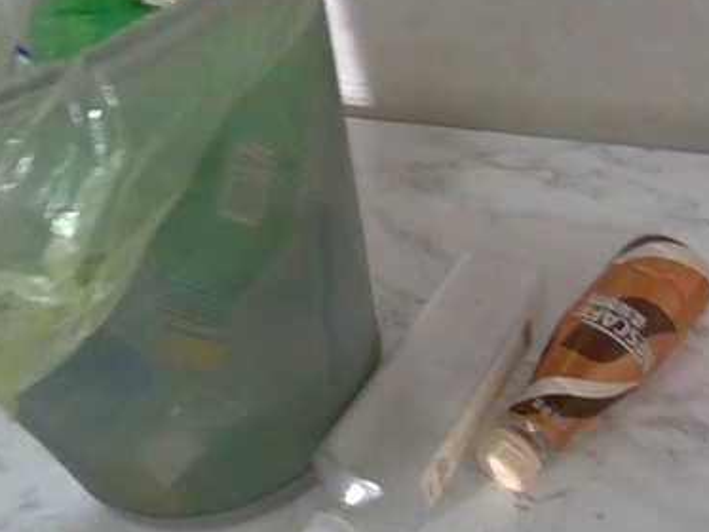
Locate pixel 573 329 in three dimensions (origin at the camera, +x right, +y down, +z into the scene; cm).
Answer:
(11.8, 3.5, 40.4)

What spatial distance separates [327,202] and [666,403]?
229mm

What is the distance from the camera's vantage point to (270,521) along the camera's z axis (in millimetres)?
412

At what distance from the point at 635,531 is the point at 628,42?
0.358m

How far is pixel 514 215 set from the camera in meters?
0.556

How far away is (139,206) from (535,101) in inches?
17.95

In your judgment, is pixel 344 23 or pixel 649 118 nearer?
pixel 649 118

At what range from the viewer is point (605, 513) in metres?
0.378

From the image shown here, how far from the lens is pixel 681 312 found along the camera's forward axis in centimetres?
40.6

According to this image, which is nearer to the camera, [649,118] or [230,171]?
[230,171]

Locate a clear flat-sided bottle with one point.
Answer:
(430, 413)

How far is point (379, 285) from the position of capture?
530 mm

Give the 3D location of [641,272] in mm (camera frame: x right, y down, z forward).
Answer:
(158, 4, 413)

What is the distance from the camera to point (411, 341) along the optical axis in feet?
1.379

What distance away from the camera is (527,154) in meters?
0.605

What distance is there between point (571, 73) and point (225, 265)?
15.79 inches

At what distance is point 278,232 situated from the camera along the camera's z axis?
0.314m

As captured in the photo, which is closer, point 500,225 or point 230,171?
point 230,171
